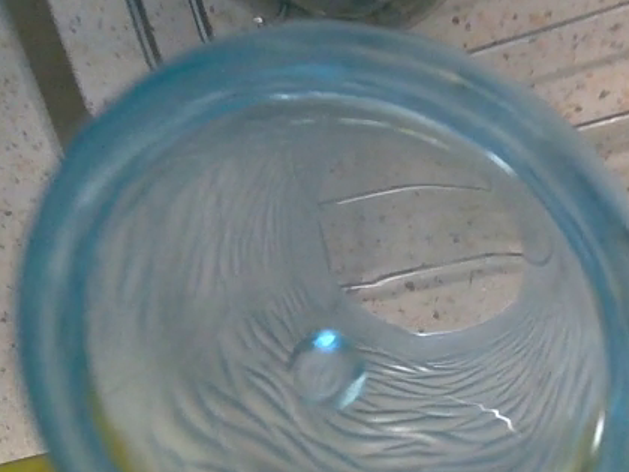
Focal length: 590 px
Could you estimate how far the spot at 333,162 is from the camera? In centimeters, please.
21.5 cm
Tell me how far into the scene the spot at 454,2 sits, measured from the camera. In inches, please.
7.7 in
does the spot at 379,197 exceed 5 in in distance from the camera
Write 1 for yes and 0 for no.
1
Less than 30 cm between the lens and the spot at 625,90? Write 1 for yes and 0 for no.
1
